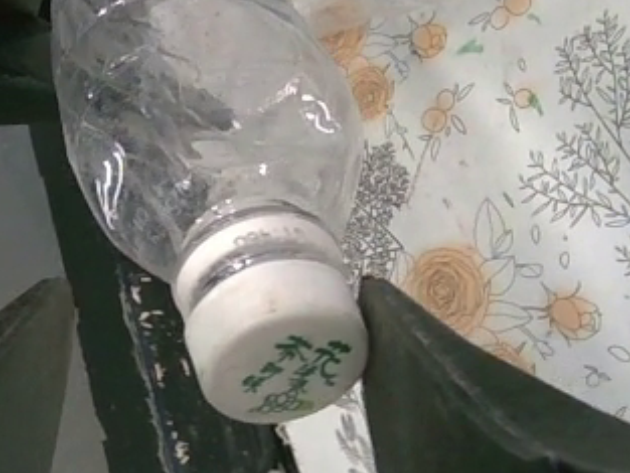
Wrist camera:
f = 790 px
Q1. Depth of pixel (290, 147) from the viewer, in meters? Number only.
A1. 0.152

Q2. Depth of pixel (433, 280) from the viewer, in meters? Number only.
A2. 0.354

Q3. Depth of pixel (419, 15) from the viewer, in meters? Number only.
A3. 0.374

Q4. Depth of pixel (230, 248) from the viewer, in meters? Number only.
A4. 0.134

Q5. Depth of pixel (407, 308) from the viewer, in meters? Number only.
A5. 0.125

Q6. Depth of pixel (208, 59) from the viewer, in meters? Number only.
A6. 0.161

